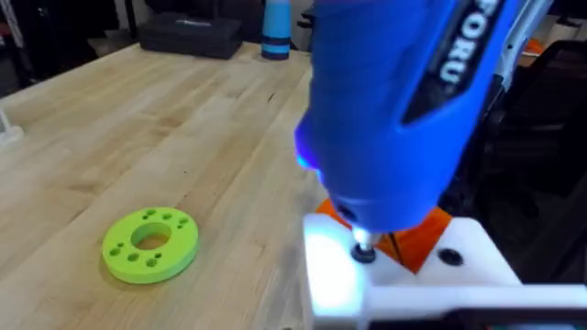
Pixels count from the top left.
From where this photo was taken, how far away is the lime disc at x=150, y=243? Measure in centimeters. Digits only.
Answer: 34.6
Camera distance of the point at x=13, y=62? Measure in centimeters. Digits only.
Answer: 222.1
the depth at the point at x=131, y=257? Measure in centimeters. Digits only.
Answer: 31.3
